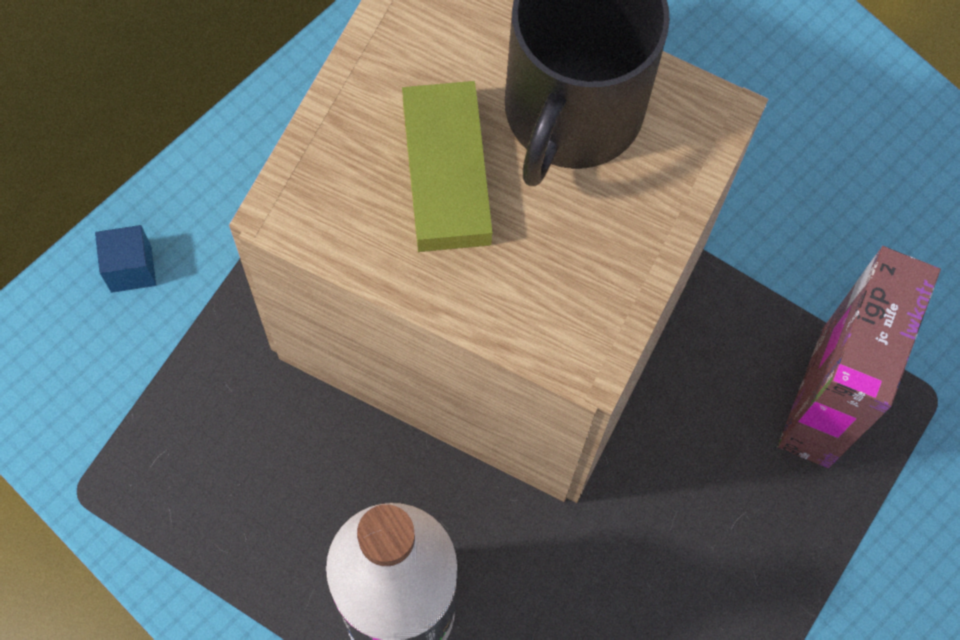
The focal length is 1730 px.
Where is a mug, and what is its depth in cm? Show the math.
Position in the image: (581, 55)
Endpoints: (505, 93), (650, 93)
Size in the image = 650 - 505 = 145 px
Real size ≈ 8.4 cm
Distance from the camera = focal length · real size / size in the image = 1730 · 8.4 / 145 = 100.2 cm
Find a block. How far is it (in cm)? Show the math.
Position in the image: (446, 166)
Endpoints: (439, 84), (455, 248)
Size in the image = √((455 - 439)² + (248 - 84)²) = 165 px
Real size ≈ 9.7 cm
Distance from the camera = focal length · real size / size in the image = 1730 · 9.7 / 165 = 101.7 cm
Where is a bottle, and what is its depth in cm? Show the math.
Position in the image: (393, 575)
Endpoints: (327, 571), (456, 571)
Size in the image = 456 - 327 = 129 px
Real size ≈ 7.4 cm
Distance from the camera = focal length · real size / size in the image = 1730 · 7.4 / 129 = 99.2 cm
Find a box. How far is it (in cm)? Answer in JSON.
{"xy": [859, 357], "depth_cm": 105.9}
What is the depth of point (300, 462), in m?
1.216
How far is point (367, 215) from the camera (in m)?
0.997
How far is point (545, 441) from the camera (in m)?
1.080
